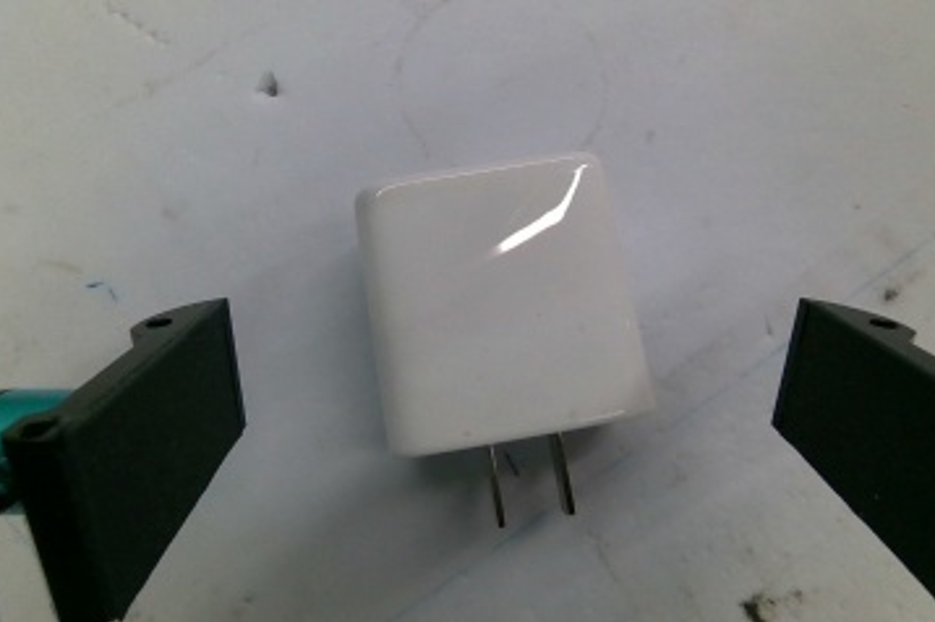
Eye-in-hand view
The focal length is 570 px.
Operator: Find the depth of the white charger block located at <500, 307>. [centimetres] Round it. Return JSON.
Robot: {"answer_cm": 9}
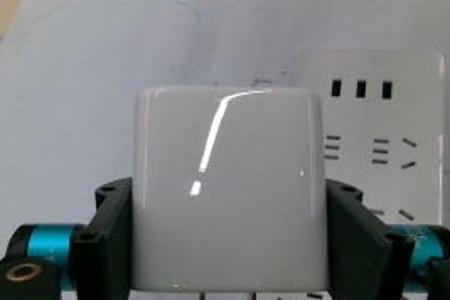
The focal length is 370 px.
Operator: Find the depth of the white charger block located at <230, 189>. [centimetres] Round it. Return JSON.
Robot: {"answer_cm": 8}
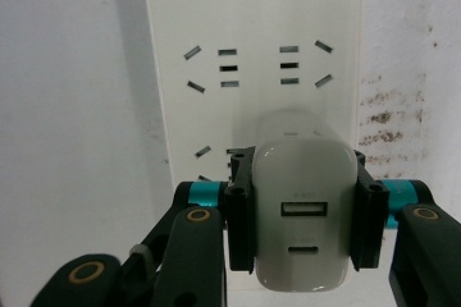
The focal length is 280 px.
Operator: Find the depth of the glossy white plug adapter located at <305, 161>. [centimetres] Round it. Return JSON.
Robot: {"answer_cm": 8}
